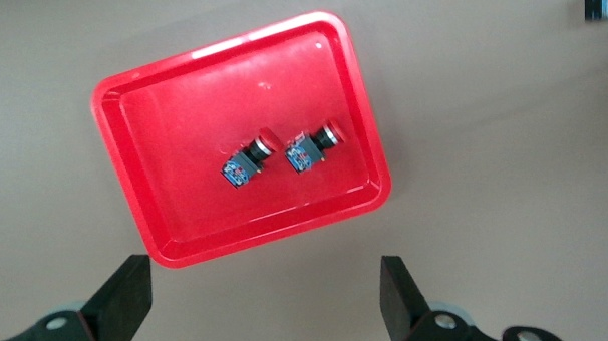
Question: What is the lateral distance, with direction, from the gripper tips to the red tray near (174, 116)? Roughly is fine.
Answer: 6 inches to the left.

Question: how far ahead of the gripper tips is the red tray along its axis
Roughly is fine.
Answer: Around 14 inches.

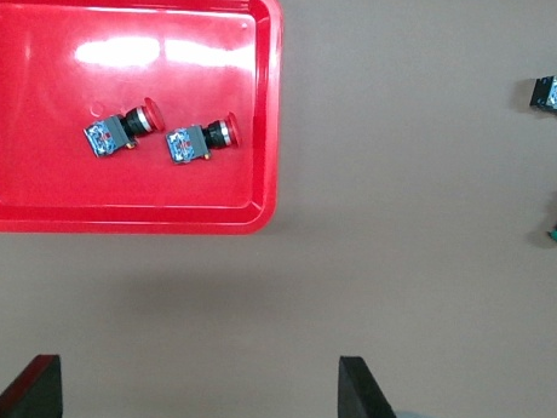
Question: What is the lateral distance, with direction, from the gripper tips to the red tray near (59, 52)? Roughly is fine.
Answer: 7 inches to the left.

Question: how far ahead of the gripper tips is the red tray along its axis
Roughly is fine.
Answer: Around 14 inches.

